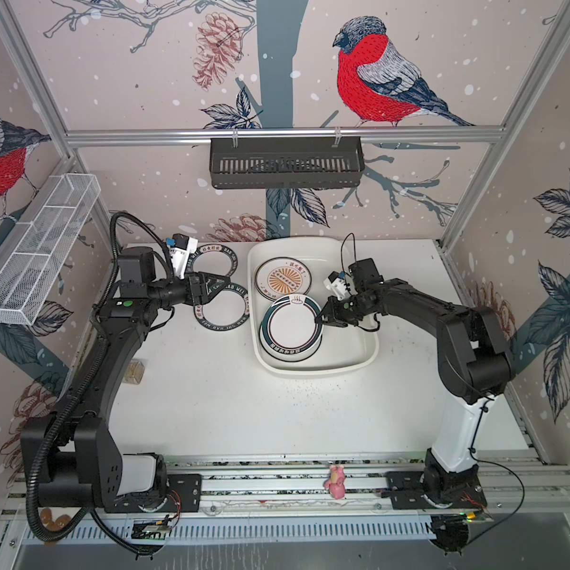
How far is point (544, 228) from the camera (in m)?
0.802
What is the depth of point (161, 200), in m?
1.134
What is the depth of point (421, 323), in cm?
62.2
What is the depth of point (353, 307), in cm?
84.5
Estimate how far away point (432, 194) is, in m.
1.115
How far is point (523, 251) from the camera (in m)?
0.883
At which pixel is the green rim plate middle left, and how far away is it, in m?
(227, 311), 1.089 m
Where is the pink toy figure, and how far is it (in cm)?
(335, 483), 73.5 cm
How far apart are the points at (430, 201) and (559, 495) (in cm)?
82.8
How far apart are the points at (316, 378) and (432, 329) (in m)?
0.403
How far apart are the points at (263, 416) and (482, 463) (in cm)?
47.0
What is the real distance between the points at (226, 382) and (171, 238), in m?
0.420
